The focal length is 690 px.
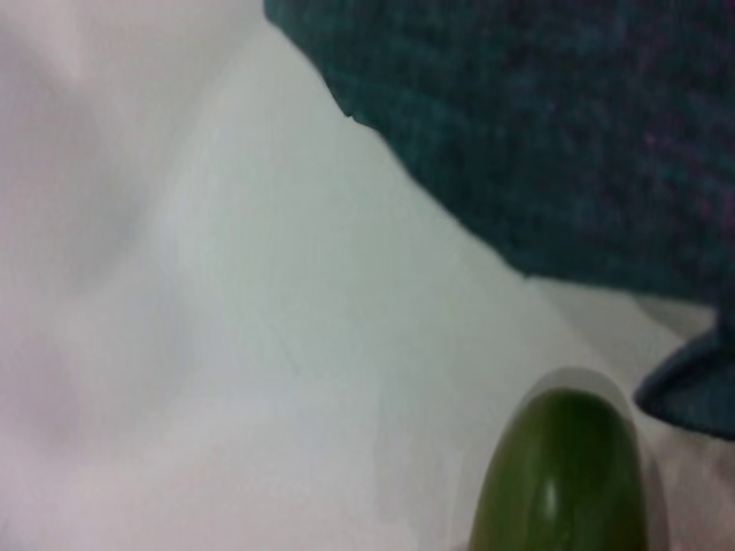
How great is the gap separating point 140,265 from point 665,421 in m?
0.165

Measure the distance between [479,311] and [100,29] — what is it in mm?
161

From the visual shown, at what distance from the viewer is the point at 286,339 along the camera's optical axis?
0.210 metres

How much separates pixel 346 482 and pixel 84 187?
131 mm

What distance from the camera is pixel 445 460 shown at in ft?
0.630

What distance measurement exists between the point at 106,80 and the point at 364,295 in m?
0.118

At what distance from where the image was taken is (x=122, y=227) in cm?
23.2

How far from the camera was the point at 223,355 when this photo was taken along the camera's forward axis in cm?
21.8

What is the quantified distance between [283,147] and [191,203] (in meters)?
0.037

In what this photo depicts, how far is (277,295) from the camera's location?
8.38 inches

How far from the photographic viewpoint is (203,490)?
213mm

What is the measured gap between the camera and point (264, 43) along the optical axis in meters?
0.220

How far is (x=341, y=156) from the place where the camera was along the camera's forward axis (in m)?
0.210

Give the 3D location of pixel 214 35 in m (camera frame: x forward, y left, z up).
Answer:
(0.225, 0.052, 0.078)

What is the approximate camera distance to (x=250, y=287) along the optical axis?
217mm

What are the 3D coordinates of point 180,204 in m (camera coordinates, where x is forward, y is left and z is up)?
(0.228, 0.064, 0.024)

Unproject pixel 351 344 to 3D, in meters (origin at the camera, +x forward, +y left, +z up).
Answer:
(0.203, 0.007, -0.019)

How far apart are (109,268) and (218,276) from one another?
0.039m
